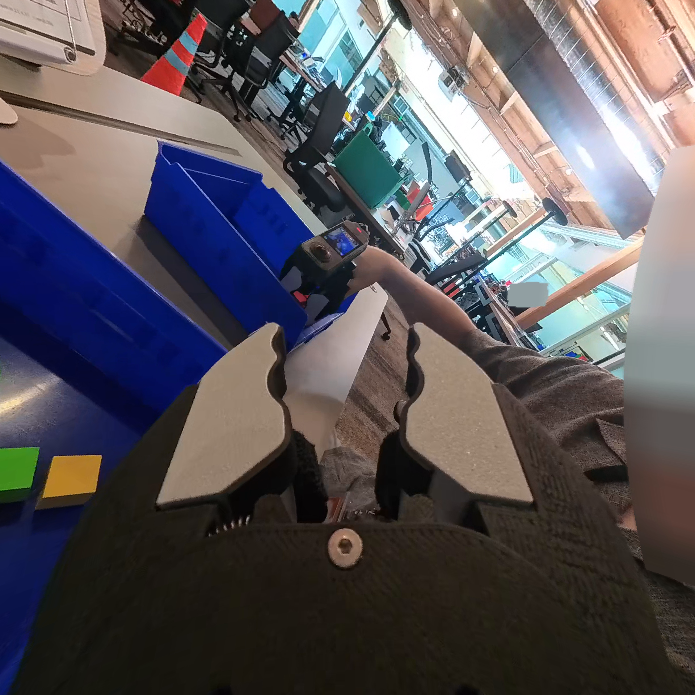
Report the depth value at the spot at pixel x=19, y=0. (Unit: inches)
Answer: 10.6 in.
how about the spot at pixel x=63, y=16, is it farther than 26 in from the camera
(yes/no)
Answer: No.
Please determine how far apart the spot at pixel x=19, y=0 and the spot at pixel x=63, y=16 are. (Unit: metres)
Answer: 0.044 m.
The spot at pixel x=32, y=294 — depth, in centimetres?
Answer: 23.3 cm.
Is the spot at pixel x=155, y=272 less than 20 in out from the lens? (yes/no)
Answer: Yes.
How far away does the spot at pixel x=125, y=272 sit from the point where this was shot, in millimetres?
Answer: 218 mm.
